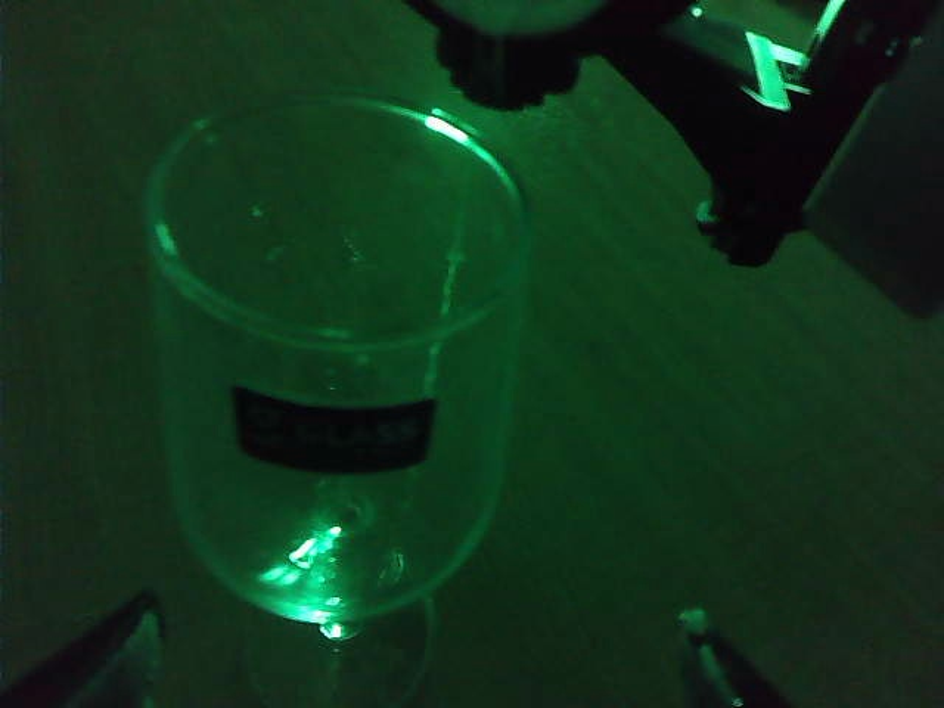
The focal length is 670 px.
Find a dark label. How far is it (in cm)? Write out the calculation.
Pixel: (319, 438)
Edge pixels: (238, 426), (428, 439)
Span in the image = √((428 − 238)² + (439 − 426)²) = 190 px
True span ≈ 2.8 cm
Depth = focal length × true span / span in the image = 670 × 2.8 / 190 = 9.9 cm
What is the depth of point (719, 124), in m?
0.160
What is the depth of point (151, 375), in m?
0.333
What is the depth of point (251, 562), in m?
0.130
